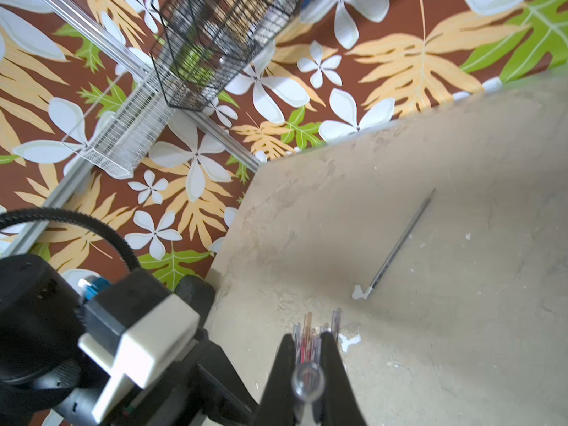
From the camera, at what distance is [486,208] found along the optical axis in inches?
11.02

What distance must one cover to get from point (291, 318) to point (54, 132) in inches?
27.85

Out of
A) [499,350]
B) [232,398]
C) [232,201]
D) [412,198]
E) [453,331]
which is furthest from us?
[232,201]

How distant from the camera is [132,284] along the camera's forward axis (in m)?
0.14

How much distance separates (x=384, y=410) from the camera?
0.27 m

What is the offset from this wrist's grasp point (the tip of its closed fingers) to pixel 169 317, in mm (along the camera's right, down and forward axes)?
(-69, 2, 38)

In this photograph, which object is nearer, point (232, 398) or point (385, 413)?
point (232, 398)

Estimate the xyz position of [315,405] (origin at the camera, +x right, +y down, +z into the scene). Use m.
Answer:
(0.009, 0.050, 0.066)

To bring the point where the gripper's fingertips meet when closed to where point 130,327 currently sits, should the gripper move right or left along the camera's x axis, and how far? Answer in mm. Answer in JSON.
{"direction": "left", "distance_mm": 83}

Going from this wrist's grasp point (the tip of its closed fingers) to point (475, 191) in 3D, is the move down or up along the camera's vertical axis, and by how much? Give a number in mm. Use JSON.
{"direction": "up", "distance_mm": 77}

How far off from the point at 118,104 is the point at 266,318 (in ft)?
2.24

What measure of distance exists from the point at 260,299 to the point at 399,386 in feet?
1.05

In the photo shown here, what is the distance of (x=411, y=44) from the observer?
0.38m

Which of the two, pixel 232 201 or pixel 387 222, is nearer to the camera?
pixel 387 222

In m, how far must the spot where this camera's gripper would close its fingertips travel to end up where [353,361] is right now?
0.28

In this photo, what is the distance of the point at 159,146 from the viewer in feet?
2.55

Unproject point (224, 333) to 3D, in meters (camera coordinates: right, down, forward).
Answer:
(-0.135, 0.260, 0.569)

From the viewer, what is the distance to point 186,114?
81.9 centimetres

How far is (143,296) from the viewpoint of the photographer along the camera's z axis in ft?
0.45

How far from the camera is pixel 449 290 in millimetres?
271

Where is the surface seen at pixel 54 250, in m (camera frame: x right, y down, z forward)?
(-0.555, 0.086, 0.632)

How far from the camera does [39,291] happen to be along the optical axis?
0.545 ft

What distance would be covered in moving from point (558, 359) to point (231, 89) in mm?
744

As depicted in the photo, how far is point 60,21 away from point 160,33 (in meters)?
0.27

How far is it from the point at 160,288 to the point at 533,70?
1.769 feet

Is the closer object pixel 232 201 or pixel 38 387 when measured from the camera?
pixel 38 387

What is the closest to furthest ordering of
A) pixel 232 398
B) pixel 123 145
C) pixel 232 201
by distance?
pixel 232 398 → pixel 123 145 → pixel 232 201
